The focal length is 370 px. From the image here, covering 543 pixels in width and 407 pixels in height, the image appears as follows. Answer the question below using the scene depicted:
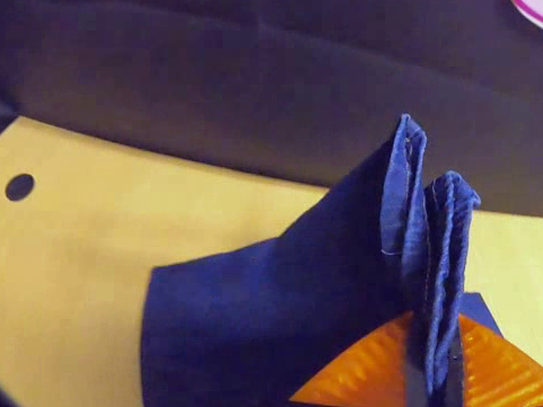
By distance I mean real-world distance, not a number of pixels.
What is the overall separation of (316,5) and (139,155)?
379 mm

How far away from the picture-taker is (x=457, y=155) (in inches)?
13.70

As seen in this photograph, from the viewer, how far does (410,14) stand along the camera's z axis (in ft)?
0.72

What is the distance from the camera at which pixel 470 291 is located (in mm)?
367

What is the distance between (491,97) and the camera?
0.27 metres

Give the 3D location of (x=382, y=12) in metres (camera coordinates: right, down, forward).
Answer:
(0.071, -0.161, 0.226)

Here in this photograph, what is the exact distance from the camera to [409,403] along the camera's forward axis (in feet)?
0.26

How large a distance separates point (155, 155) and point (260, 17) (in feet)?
1.06

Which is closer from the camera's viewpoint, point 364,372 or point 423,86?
point 364,372

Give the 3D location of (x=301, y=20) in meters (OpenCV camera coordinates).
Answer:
(0.012, -0.158, 0.251)

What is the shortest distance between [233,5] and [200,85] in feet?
0.35

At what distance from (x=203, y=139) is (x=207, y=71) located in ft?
0.39

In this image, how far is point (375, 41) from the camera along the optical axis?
25.1 cm

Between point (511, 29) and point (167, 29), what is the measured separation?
29.7cm

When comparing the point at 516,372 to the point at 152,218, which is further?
the point at 152,218

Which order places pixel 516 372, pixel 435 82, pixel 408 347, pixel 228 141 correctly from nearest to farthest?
pixel 516 372 < pixel 408 347 < pixel 435 82 < pixel 228 141

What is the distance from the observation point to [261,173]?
47.0 cm

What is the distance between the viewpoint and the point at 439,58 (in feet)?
0.81

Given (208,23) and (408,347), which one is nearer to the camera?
(408,347)

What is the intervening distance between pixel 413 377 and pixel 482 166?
1.145ft

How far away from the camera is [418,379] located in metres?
0.09

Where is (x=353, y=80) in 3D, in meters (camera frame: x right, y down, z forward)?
(0.067, -0.121, 0.293)

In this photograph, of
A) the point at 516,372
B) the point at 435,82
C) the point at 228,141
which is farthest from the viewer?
the point at 228,141
